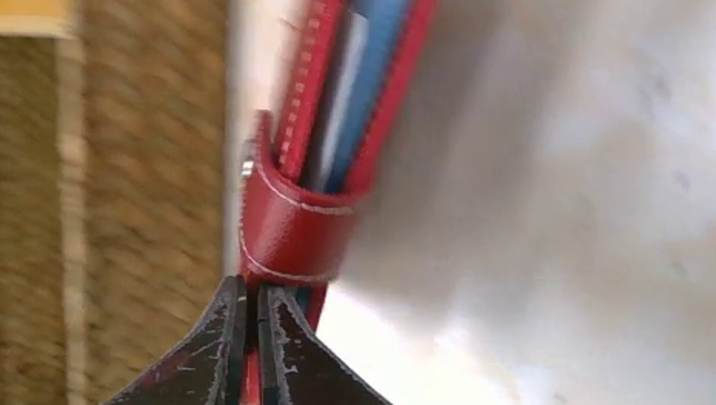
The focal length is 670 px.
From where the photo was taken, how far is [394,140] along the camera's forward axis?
0.190 m

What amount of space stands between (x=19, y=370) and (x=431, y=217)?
20.6 centimetres

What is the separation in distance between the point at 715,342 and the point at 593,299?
0.025 metres

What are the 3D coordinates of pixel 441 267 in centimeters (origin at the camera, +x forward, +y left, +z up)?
(18.4, -2.2, -1.7)

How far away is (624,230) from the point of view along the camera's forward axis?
15.2cm

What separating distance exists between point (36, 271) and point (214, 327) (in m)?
0.205

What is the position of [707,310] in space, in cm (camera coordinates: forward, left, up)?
(14.3, -7.0, -2.2)

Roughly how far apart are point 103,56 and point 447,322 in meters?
0.125

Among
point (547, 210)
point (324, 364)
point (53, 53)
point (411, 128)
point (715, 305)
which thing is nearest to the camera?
point (324, 364)

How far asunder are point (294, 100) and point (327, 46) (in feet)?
0.039

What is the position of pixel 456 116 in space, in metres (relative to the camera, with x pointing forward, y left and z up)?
(0.175, -0.025, 0.022)

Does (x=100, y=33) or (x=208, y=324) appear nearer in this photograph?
(x=208, y=324)

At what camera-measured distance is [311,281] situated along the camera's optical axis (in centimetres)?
13.4

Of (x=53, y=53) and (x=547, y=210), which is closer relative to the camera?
(x=547, y=210)

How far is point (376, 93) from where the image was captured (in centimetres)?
12.7

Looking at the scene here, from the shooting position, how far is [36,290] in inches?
10.89

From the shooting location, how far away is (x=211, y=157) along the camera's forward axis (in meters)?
0.227

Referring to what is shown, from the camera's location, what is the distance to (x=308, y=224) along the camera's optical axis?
0.423 feet

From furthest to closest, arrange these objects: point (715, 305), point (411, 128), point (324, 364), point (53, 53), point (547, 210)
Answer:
1. point (53, 53)
2. point (411, 128)
3. point (547, 210)
4. point (715, 305)
5. point (324, 364)

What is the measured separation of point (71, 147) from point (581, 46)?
14.1cm

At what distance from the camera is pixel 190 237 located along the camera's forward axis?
22.8 cm

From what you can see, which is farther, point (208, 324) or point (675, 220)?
point (675, 220)

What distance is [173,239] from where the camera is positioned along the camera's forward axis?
0.222 metres
